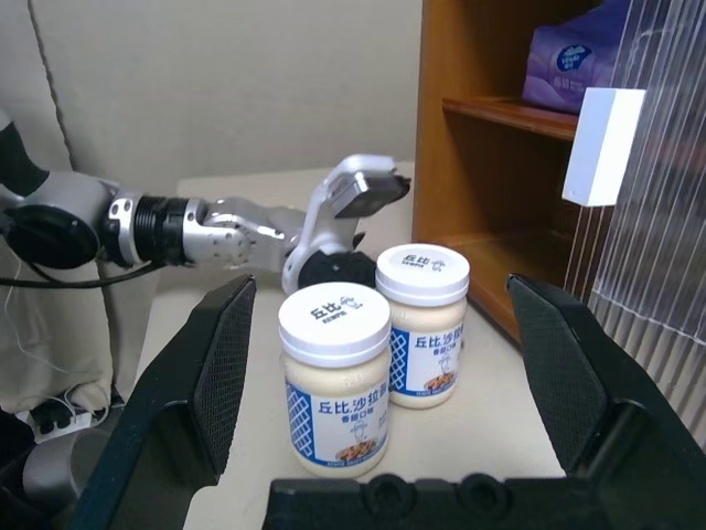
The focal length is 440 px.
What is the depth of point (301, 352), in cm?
19.6
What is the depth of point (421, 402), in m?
0.263
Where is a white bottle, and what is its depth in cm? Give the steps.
Position in the image: (334, 325)
Endpoints: (286, 380), (387, 380)
Size in the image = 387 - 286 = 101 px
Real size ≈ 4.9 cm
Depth = focal length · real size / size in the image = 440 · 4.9 / 101 = 21.3 cm
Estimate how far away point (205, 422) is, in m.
0.071
